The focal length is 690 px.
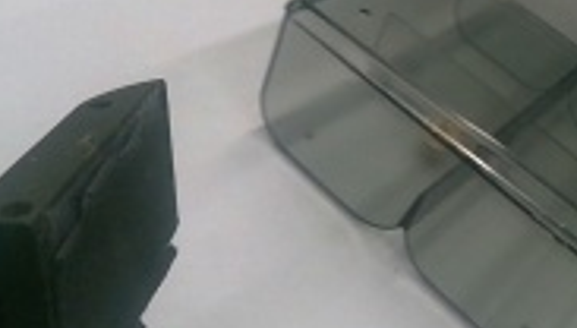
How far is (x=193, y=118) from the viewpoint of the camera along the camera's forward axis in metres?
0.216

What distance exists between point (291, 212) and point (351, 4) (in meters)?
0.067

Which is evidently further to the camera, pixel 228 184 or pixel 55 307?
pixel 228 184

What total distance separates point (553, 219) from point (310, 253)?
6.7 cm

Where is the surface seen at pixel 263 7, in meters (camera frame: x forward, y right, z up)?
(0.267, -0.009, 0.061)

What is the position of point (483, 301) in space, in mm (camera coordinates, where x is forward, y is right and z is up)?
(184, 53, -37)

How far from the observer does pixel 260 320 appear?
0.176 meters

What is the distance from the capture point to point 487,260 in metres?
0.177

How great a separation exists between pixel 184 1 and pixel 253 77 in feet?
0.144

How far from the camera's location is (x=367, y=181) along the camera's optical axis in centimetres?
19.7

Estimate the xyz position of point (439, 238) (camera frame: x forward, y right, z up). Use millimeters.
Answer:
(185, 42, -20)

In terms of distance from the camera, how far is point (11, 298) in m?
0.066

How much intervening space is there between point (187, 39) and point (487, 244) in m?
0.126

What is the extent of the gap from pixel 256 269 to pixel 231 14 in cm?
11.3

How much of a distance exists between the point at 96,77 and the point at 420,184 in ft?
0.348

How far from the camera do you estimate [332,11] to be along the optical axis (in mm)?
206

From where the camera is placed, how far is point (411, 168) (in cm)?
18.2

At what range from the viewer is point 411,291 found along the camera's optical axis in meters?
0.194

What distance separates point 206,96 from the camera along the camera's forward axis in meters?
0.225
